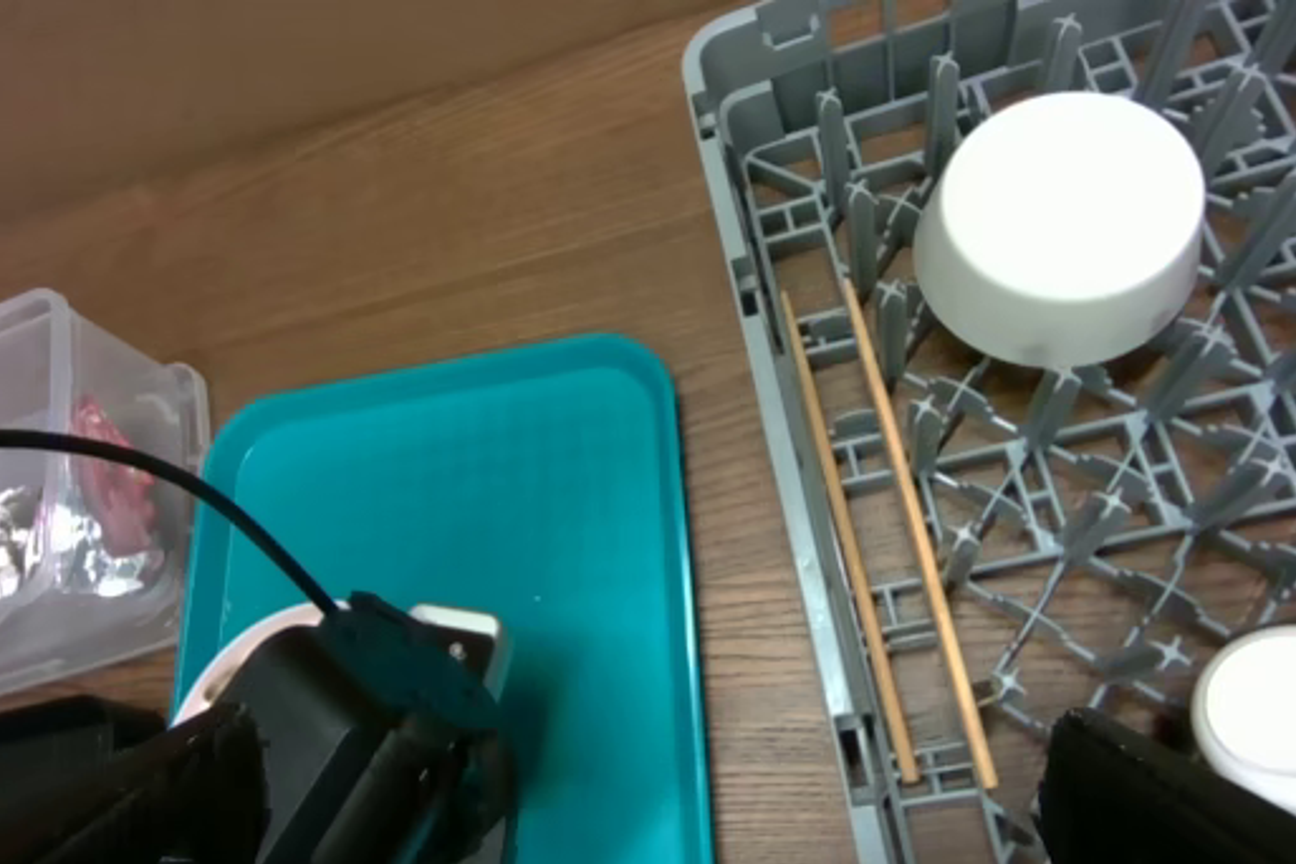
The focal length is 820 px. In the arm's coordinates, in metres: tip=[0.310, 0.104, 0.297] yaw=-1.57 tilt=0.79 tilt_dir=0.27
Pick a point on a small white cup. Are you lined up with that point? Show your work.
Small white cup: pixel (1059, 226)
Where the gripper would land if it went straight down: (824, 734)
Gap right in the picture ~ 0.109 m
Gap up in the picture ~ 0.194 m
Picture right, in the arm's axes = (cos(yaw), sin(yaw)) = (cos(-1.57), sin(-1.57)) = (0.001, -1.000)
Picture up, in the arm's axes = (-sin(yaw), cos(yaw)) = (1.000, 0.001)
Move = gap right * picture right + gap up * picture up = 0.109 * (0.001, -1.000) + 0.194 * (1.000, 0.001) = (0.194, -0.109) m
Target = tip + move = (0.310, 0.104) + (0.194, -0.109) = (0.504, -0.005) m
Distance to move = sqrt(0.194**2 + (-0.109)**2) = 0.223 m
Lined up (within 0.02 m)? 0.223 >= 0.02, so no
